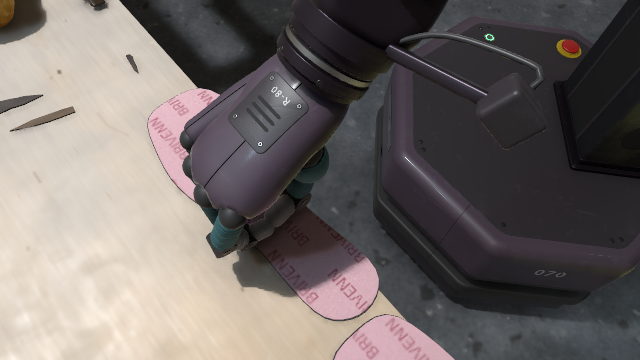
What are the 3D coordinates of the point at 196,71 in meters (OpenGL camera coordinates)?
(-0.284, 0.250, -1.197)

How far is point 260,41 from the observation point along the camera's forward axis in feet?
4.157

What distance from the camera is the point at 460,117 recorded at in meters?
0.875

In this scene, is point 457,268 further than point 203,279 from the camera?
Yes

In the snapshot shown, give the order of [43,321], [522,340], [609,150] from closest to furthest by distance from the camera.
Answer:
[43,321]
[609,150]
[522,340]

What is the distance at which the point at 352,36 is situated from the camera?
263 mm

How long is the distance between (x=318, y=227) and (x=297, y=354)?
96 mm

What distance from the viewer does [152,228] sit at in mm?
388

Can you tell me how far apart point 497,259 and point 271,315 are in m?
0.507

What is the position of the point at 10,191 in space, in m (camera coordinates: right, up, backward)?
(-0.233, -0.009, -0.392)

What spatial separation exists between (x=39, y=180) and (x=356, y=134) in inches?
32.15

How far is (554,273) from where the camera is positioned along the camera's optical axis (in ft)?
2.627

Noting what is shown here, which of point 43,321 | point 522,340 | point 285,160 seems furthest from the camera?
point 522,340

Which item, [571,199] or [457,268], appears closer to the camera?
[571,199]

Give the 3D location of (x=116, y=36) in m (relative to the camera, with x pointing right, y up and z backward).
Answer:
(-0.189, 0.133, -0.482)

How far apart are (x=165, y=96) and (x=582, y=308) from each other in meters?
0.897

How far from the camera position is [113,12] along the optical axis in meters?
0.497

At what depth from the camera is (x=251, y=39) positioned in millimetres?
1267

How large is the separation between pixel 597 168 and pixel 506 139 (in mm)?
695

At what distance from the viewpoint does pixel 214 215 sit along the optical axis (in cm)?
32.6

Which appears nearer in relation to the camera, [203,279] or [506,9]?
[203,279]

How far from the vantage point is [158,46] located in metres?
0.481
